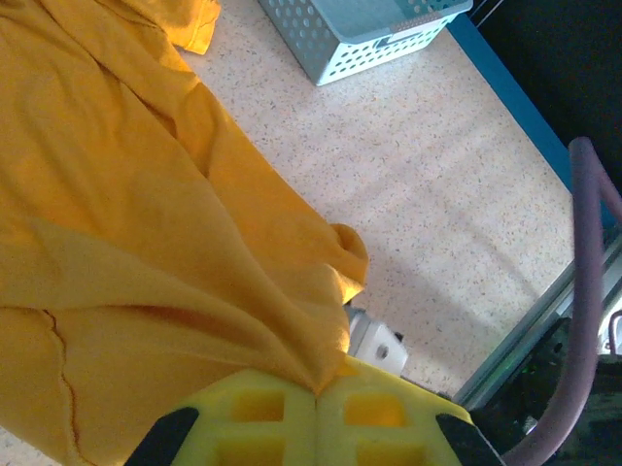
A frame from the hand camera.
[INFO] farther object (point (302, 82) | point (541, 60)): Point (541, 60).
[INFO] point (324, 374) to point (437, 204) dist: 400 mm.
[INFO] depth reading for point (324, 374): 76 mm.
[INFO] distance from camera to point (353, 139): 430 mm.
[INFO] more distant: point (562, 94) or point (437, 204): Point (562, 94).
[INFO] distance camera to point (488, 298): 427 mm.
